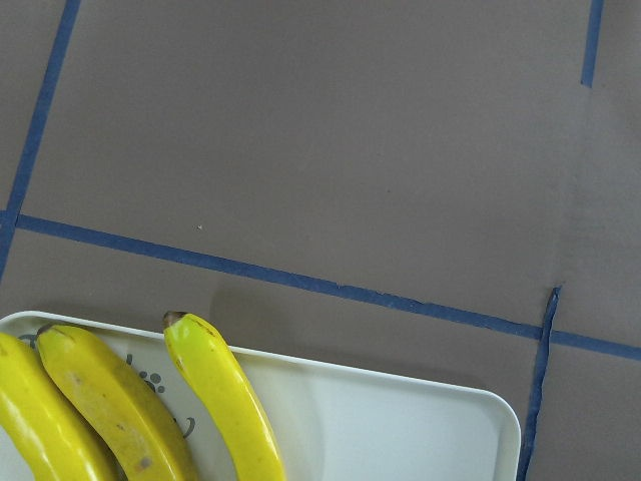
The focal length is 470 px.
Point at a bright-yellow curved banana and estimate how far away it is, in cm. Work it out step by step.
Pixel: (201, 355)
Edge pixels: (207, 406), (249, 383)
Size in the image = sqrt((249 - 207)^2 + (406 - 383)^2) = 48 px
Real size ≈ 3.0 cm
Distance from the camera = focal length * real size / size in the image = 470 * 3.0 / 48 = 29.4 cm
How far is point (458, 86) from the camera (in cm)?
36.9
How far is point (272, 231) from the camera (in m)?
0.344
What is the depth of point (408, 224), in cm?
35.6
